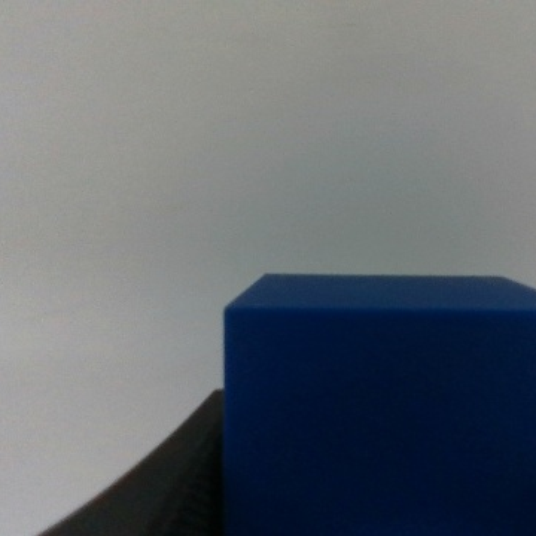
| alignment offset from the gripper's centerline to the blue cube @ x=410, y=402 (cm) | right 0.3 / up 0.9 |
